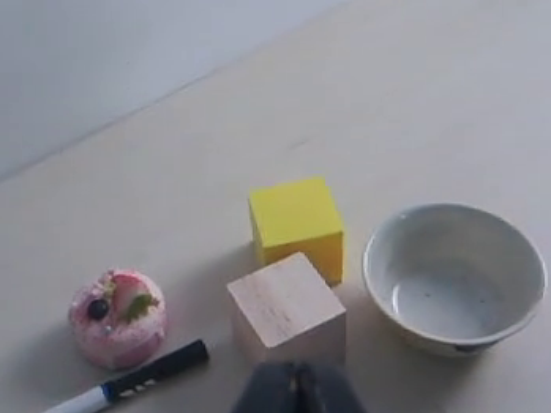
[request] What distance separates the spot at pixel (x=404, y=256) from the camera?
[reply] Somewhere near 0.587 meters.
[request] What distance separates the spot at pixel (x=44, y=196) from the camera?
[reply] Somewhere near 0.686 meters.
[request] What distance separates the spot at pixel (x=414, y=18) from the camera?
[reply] Somewhere near 0.851 meters.
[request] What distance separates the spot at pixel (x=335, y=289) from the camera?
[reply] Somewhere near 0.602 meters.
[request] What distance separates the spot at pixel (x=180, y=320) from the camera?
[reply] Somewhere near 0.588 meters.
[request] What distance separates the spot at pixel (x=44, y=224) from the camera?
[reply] Somewhere near 0.663 meters.
